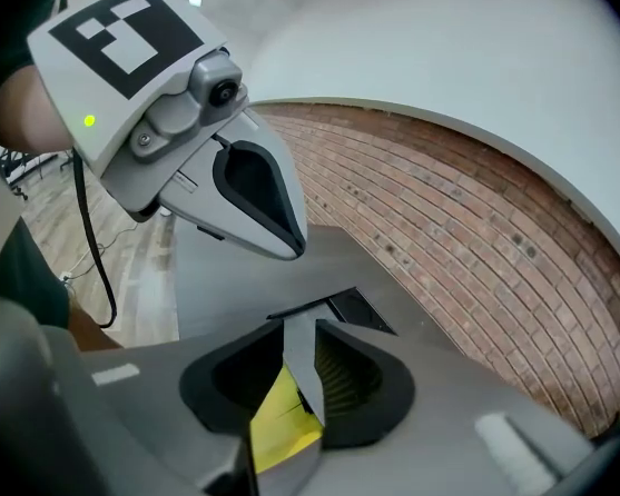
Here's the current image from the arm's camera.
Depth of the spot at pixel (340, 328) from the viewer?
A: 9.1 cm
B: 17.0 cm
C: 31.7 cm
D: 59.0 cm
A
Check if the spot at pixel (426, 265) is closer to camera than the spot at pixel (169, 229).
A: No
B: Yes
B
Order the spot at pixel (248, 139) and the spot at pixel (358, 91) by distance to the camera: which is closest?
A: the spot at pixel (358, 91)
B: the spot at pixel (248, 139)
B
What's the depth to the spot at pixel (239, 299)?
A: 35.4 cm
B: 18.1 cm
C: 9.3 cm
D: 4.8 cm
A
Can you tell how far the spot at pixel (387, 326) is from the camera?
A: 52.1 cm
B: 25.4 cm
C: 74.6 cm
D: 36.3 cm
D
